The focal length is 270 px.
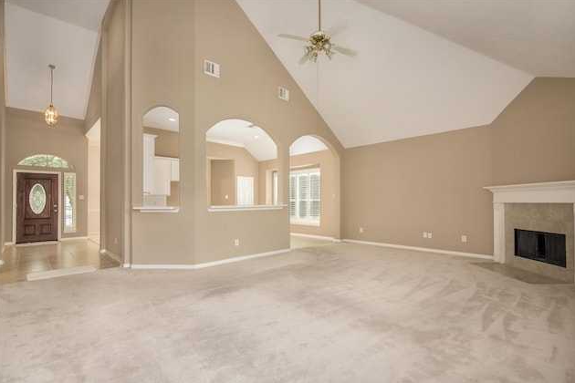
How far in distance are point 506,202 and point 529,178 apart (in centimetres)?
54

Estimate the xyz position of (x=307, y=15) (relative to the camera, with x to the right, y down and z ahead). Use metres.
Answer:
(0.36, -3.23, 5.06)

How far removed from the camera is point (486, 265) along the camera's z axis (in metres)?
4.75

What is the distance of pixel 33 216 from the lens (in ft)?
25.2

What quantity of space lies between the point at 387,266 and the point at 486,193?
2.56m

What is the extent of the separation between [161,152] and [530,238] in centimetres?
834

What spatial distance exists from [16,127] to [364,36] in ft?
29.8

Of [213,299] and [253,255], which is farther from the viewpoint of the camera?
[253,255]

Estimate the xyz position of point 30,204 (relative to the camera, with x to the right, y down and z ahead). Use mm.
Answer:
(-7172, 370, 7673)

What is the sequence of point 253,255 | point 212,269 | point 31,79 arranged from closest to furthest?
point 212,269 → point 253,255 → point 31,79

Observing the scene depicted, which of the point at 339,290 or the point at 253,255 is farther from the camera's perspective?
the point at 253,255

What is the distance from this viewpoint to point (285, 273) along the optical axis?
4328 millimetres

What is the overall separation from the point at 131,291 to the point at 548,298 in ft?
16.4

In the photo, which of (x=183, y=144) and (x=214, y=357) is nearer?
(x=214, y=357)

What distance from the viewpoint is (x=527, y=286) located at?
3.62 m

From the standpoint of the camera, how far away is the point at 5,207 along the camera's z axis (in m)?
7.17

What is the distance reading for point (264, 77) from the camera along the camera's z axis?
5.79m

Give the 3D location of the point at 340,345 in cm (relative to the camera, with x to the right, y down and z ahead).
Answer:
(42, 121, 216)

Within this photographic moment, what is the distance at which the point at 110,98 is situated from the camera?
5.60 meters

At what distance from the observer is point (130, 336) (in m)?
2.30

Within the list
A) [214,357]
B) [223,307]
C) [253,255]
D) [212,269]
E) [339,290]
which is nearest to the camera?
[214,357]

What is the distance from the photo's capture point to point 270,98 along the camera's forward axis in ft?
19.4

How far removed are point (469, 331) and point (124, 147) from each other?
17.3 ft
